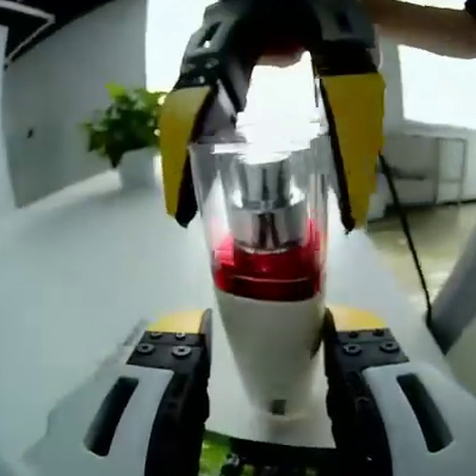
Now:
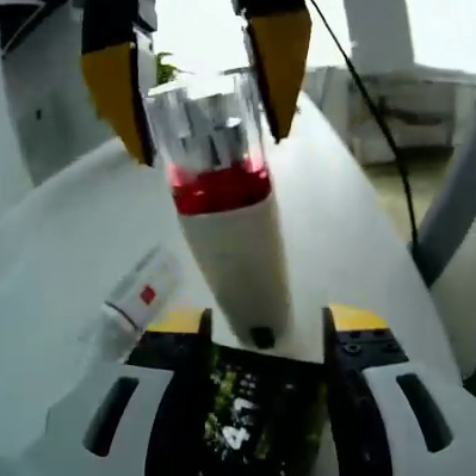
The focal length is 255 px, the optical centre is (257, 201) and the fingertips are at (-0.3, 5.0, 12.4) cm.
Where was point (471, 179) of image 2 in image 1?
out of view
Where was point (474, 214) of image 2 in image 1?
out of view
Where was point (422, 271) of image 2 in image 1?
[438, 340]
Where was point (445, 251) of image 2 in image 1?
[463, 318]
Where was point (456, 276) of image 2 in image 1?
[471, 344]
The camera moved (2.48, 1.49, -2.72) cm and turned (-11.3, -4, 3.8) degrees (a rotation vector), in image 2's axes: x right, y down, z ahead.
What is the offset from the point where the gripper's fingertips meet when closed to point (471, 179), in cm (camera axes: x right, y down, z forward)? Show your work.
Same point in image 1: out of view, so can't triangulate
Depth ≈ 14.9 cm
Right of the camera ≈ 17.1 cm
Down from the camera ≈ -1.7 cm
Offset = (right, down, depth) - fingertips = (17.1, -1.7, 14.9) - (-0.3, 5.0, 12.4) = (17.4, -6.7, 2.5) cm
Between the fingers? no
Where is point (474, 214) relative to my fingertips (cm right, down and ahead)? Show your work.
Same point in image 1: out of view, so can't triangulate
Depth ≈ 15.2 cm
Right of the camera ≈ 17.8 cm
Down from the camera ≈ 1.1 cm
Offset = (right, down, depth) - fingertips = (17.8, 1.1, 15.2) - (-0.3, 5.0, 12.4) = (18.1, -3.9, 2.8) cm
Between the fingers? no
